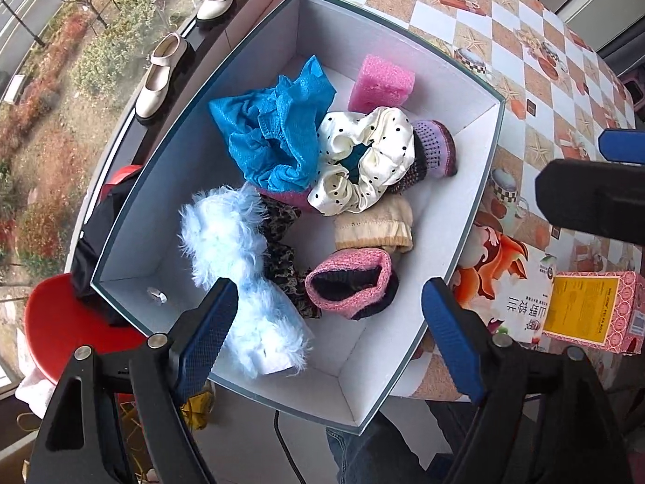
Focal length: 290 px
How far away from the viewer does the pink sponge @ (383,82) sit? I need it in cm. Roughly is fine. roughly 22 centimetres
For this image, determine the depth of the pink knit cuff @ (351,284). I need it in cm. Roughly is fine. roughly 20 centimetres
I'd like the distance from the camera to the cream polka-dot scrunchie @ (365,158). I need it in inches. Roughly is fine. roughly 7 inches
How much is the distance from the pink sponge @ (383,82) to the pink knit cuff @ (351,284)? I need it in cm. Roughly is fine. roughly 16 centimetres
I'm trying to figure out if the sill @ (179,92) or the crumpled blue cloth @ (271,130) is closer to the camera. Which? the crumpled blue cloth
